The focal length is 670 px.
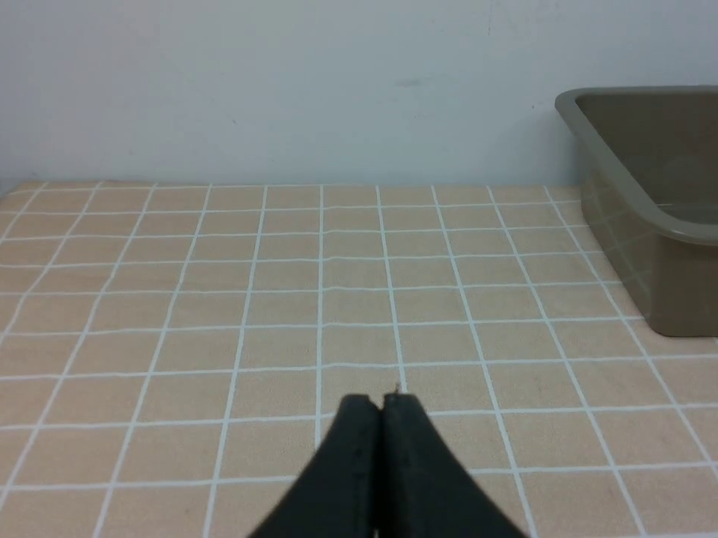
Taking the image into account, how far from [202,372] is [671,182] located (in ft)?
1.27

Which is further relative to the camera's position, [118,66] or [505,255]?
[118,66]

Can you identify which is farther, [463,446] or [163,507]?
[463,446]

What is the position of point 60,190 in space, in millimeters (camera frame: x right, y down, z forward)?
(-249, -65, 570)

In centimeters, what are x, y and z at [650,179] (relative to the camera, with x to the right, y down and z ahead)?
(22.9, -7.0, 53.1)

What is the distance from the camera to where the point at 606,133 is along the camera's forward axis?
51.4cm

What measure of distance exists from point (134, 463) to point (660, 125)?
17.08 inches

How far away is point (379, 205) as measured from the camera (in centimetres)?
54.6

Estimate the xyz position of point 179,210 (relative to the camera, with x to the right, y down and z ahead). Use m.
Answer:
(-0.143, -0.047, 0.542)

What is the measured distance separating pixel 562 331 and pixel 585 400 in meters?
0.06

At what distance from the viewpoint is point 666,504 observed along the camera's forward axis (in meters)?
0.30

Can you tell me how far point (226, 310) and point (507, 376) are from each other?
0.18 m

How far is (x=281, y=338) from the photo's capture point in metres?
0.40

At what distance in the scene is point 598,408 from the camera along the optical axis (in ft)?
1.15

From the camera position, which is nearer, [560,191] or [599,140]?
[599,140]

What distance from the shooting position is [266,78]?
0.54 meters

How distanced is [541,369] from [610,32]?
288 mm

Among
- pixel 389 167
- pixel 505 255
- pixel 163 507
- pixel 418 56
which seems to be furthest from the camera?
pixel 389 167

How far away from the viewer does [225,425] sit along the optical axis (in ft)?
1.12

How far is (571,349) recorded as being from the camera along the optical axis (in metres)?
0.39

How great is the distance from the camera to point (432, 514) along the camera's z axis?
78 mm

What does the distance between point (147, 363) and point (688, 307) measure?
0.30 metres

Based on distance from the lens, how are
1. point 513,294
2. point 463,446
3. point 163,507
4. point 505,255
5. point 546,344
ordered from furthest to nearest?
point 505,255 → point 513,294 → point 546,344 → point 463,446 → point 163,507
